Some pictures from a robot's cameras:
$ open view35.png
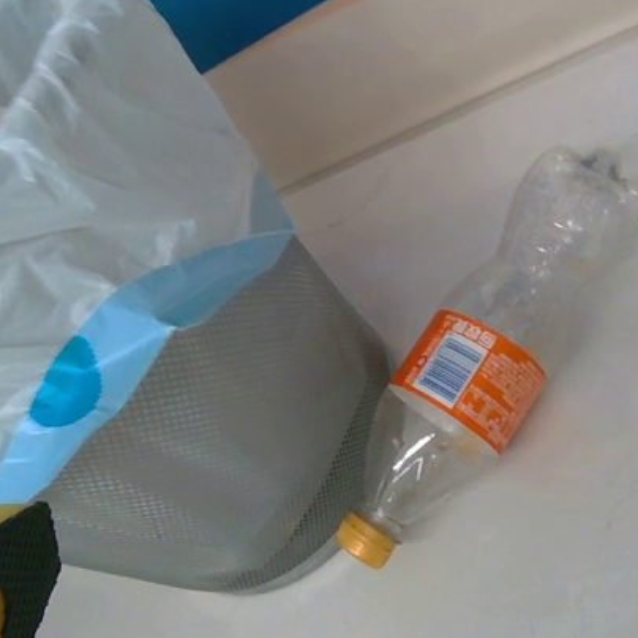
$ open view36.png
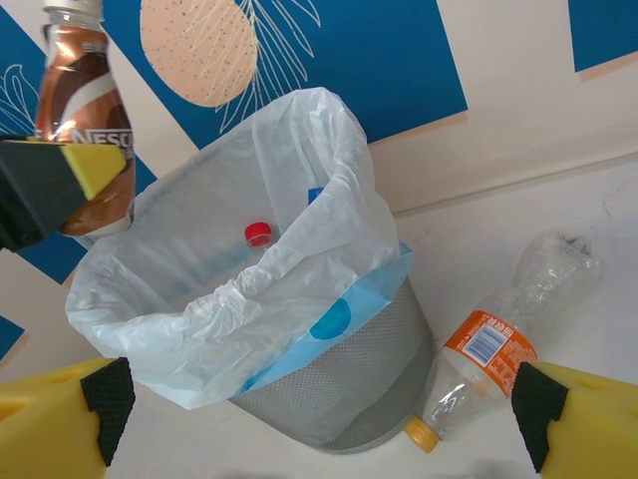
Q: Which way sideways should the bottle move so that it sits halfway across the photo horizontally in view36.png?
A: right
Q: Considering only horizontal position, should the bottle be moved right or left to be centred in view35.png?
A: left
